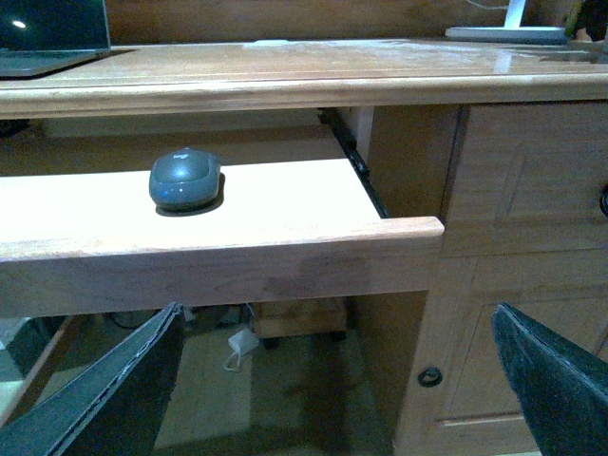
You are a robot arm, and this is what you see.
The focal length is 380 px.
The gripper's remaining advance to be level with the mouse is twenty-one centimetres.
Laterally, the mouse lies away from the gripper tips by ten centimetres to the left.
